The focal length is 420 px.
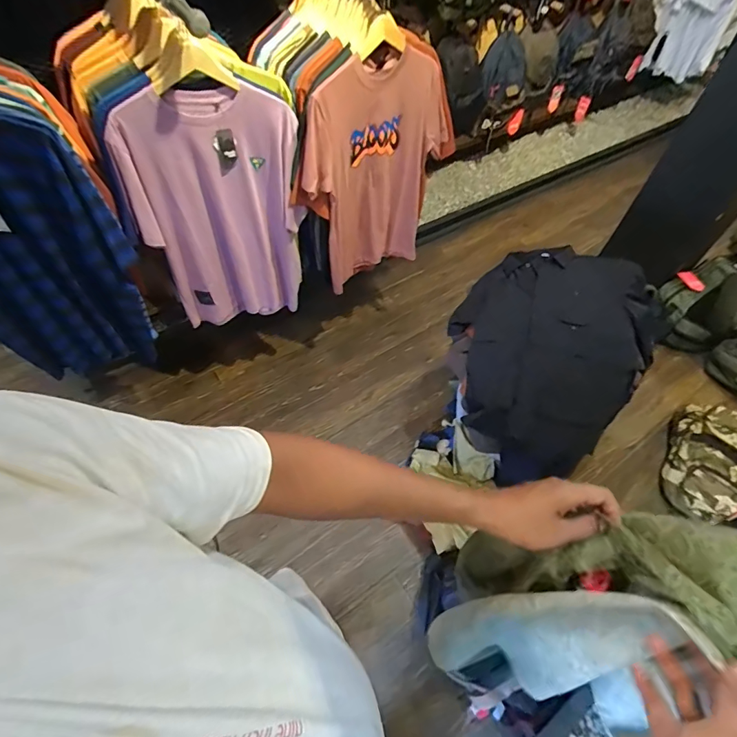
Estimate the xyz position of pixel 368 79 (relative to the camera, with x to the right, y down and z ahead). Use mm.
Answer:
(-1, -728, 1065)

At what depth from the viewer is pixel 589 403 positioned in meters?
1.128

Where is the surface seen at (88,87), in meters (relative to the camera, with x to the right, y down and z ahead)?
(-0.759, -0.763, 1.146)

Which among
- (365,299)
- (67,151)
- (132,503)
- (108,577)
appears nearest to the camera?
(108,577)

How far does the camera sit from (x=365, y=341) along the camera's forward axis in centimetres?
191.2

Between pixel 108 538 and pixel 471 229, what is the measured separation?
7.776ft

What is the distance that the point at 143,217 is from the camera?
1.194m

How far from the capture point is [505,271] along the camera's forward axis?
1332 mm

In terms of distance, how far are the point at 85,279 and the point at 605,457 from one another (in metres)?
1.890

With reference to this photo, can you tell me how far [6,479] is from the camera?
0.225 meters

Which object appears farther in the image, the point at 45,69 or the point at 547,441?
the point at 45,69

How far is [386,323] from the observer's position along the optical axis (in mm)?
1957

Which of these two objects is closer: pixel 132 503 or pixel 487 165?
pixel 132 503

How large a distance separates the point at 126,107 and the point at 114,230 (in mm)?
334

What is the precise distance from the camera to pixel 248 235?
1.329 m

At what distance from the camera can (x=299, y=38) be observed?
1.031m

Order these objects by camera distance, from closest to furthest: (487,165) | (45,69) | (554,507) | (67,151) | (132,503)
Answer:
(132,503)
(554,507)
(67,151)
(45,69)
(487,165)

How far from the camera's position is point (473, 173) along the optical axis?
242.2 cm

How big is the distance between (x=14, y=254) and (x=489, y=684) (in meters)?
1.723

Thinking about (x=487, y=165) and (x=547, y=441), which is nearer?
(x=547, y=441)

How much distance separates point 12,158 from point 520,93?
205.6 centimetres

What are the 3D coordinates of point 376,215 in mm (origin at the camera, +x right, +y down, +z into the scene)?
(27, -519, 1438)

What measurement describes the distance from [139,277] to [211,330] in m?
0.505
